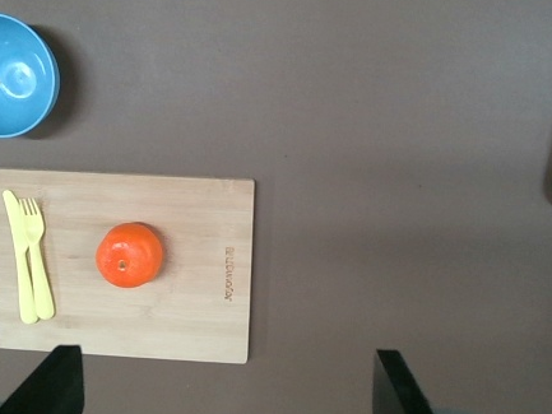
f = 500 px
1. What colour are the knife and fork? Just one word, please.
Yellow
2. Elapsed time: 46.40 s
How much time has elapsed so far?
The elapsed time is 46.40 s.
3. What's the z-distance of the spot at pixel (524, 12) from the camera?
565 mm
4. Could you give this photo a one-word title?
Tabletop
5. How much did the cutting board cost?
I can't tell the cutting board's price from the photo.
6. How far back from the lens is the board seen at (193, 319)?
630 mm
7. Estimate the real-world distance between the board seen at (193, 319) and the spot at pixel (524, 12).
540 mm
